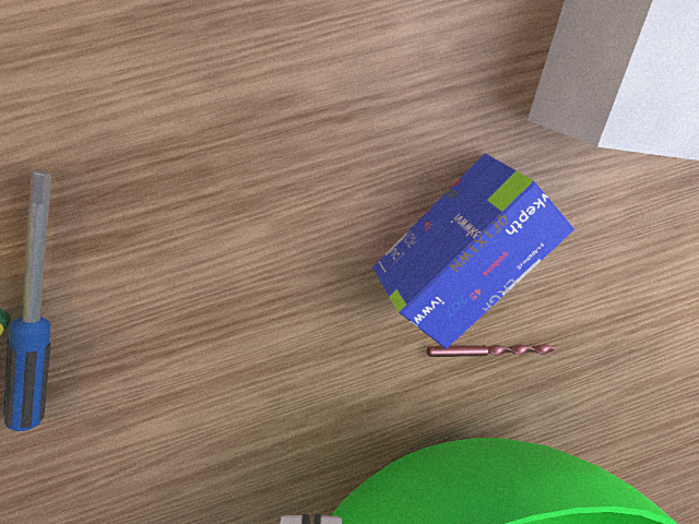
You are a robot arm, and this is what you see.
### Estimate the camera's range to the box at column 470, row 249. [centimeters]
16.9 cm.

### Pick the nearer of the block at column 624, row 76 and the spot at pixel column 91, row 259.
The block at column 624, row 76.

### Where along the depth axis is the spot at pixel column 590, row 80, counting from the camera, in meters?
0.161 m.

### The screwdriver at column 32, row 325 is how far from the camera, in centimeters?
17.3 cm.

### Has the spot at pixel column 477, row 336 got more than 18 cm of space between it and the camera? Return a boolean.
True

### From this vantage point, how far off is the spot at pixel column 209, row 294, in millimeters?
195 mm.

